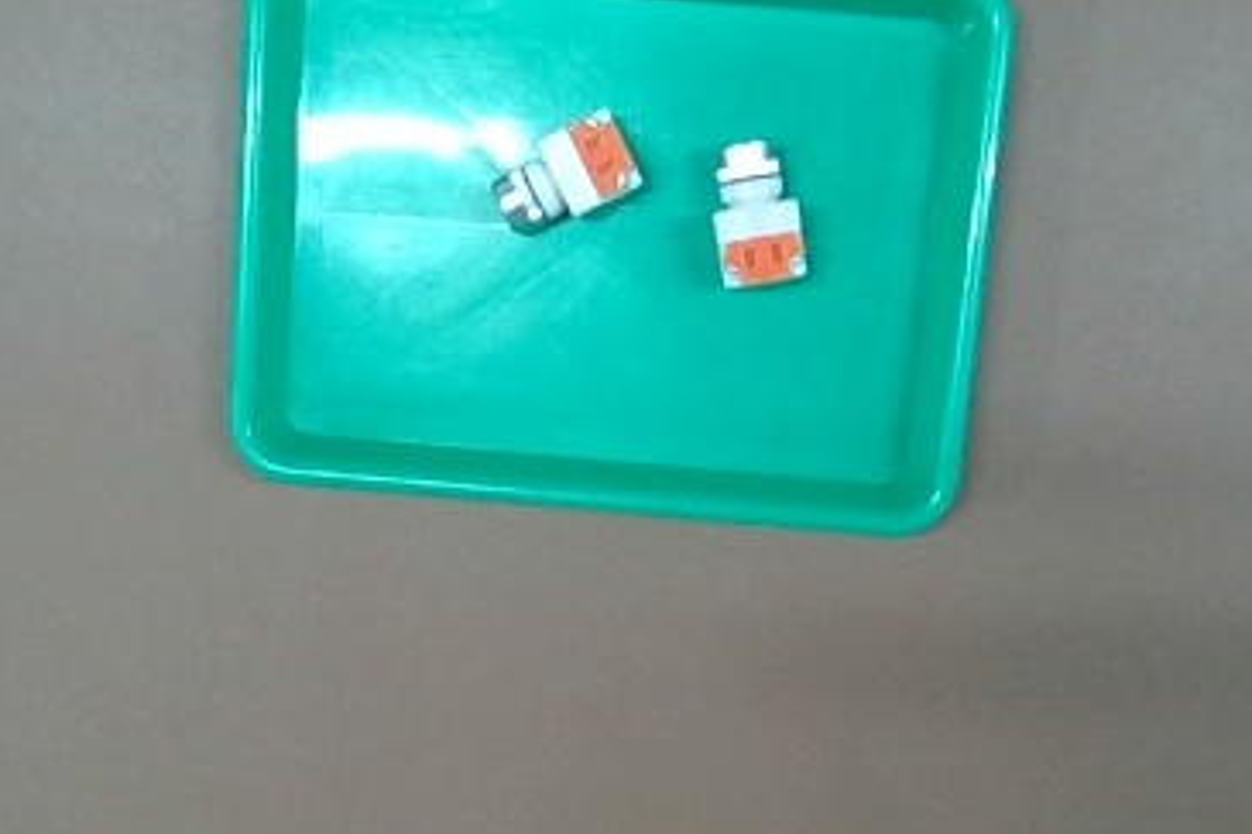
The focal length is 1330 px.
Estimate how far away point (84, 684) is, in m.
0.67
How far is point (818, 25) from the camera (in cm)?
60.1
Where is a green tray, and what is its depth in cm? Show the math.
Position in the image: (427, 344)
Edge pixels: (246, 199), (985, 252)
Apparent size = √((985 − 246)² + (252 − 199)²) = 741 px
Actual size ≈ 33.4 cm
Distance from the camera = focal length × actual size ÷ apparent size = 1330 × 33.4 ÷ 741 = 59.9 cm
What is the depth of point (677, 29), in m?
0.60
